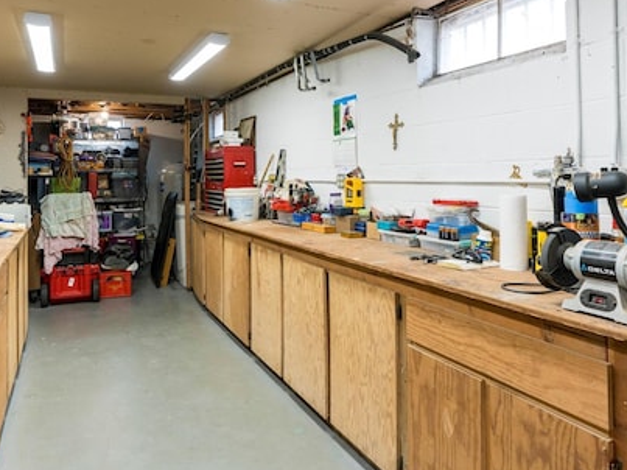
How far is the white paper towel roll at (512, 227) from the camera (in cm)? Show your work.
Edges: (514, 193), (513, 271)
Actual span ≈ 32.1 cm
Apparent span = √((514 - 513)² + (271 - 193)²) = 78 px
Focal length ≈ 460 px
Distance from the camera = focal length · actual span / apparent span = 460 · 32.1 / 78 = 189.3 cm
